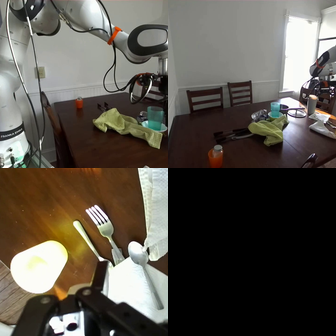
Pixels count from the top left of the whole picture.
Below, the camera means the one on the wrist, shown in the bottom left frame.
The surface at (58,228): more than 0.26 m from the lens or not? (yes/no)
Yes
